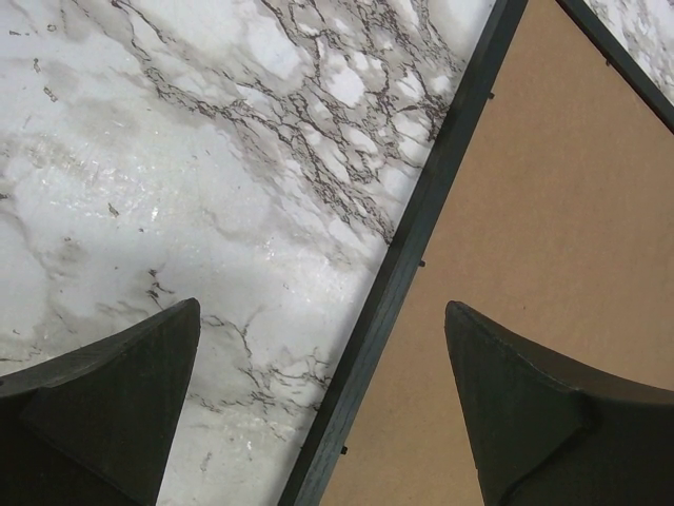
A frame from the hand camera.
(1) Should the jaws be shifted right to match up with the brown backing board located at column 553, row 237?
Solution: yes
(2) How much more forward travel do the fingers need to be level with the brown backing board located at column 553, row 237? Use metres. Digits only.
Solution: 0.120
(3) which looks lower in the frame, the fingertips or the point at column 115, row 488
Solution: the point at column 115, row 488
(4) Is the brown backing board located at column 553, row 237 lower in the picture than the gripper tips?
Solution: no
